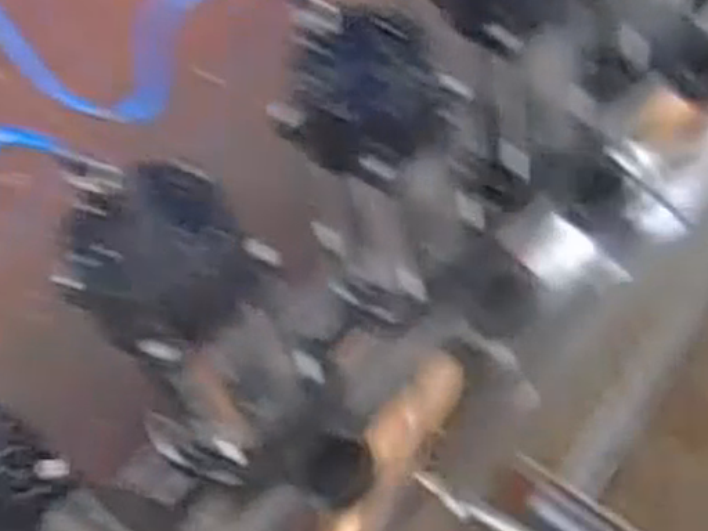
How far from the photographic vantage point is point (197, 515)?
0.70 metres

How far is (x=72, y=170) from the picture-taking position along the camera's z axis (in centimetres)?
54.6

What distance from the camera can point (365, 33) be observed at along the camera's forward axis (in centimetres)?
59.7

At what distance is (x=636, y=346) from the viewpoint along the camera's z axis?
2.390ft

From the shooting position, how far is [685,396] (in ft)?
2.71

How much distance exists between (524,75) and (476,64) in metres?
0.04

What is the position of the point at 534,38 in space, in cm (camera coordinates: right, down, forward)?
(12.6, -15.8, 69.4)

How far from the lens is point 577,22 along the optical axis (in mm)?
722

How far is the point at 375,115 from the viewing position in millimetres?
587

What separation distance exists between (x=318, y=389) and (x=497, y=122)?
22.6 centimetres

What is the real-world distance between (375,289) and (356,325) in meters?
0.04

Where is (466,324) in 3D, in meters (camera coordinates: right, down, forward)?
(0.084, 0.042, 0.746)

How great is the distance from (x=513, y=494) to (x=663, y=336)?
180mm

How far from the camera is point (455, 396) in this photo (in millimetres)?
752

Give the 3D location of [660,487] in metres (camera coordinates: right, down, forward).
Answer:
(0.255, 0.184, 0.833)

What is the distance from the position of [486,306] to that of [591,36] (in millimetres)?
216

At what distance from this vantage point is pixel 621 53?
2.563 ft
